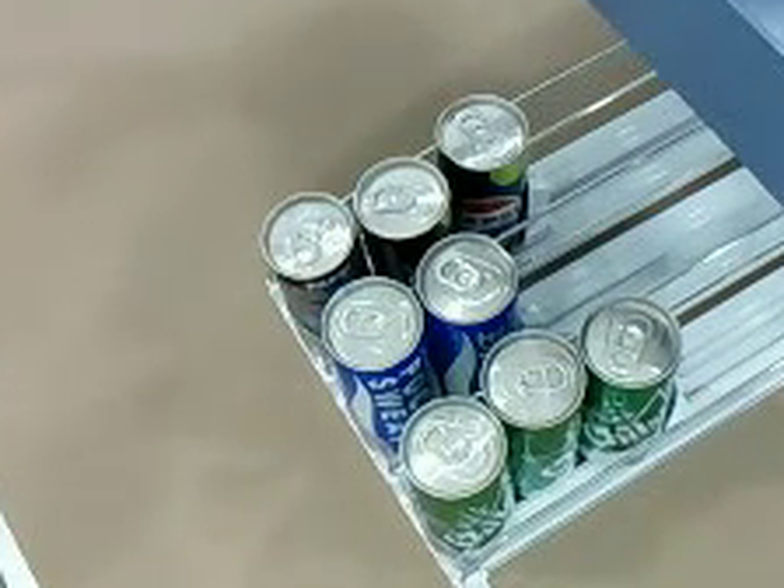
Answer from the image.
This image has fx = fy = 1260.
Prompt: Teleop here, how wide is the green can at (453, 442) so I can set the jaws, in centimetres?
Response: About 4.7 centimetres.

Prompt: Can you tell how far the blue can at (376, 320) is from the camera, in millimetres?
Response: Roughly 627 millimetres from the viewpoint.

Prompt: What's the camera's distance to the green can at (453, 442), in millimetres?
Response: It's about 607 millimetres away.

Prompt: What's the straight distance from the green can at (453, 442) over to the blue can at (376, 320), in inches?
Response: Roughly 3.0 inches.

